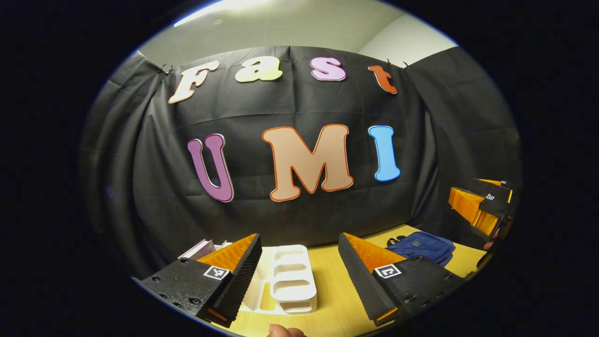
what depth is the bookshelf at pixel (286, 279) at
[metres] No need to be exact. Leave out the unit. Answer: 0.28
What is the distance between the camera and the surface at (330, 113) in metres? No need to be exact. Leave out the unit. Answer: 0.60
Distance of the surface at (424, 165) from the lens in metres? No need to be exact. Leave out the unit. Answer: 0.66
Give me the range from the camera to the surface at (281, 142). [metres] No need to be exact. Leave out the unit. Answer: 0.56
